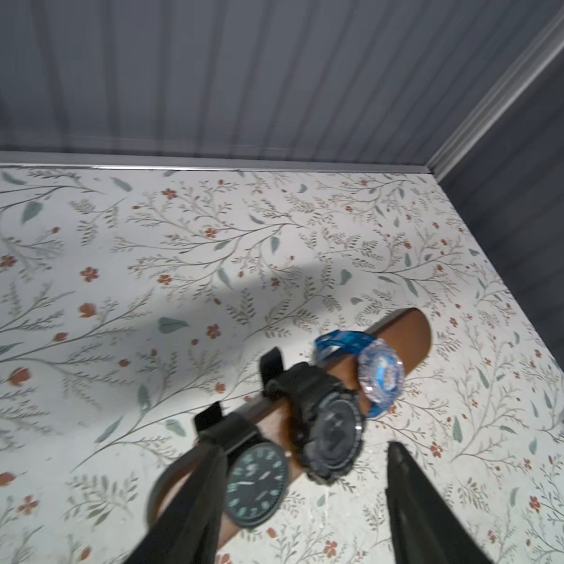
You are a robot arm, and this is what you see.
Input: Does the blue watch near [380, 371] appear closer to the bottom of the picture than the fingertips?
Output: No.
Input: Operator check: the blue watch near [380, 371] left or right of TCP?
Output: Right.
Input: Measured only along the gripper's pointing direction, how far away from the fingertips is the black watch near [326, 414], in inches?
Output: About 2.8 in, forward only.
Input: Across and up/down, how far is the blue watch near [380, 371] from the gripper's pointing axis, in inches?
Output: Move 2.2 in right and 2.5 in down.
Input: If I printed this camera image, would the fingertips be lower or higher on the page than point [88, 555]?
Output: The fingertips are higher in the camera image.
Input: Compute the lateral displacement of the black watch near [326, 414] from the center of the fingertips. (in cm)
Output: I'd say 1.6 cm right.
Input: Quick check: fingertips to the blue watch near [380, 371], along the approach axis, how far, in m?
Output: Still 0.108 m.
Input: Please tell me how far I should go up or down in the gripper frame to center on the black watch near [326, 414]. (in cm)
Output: Move the gripper 6.2 cm down.
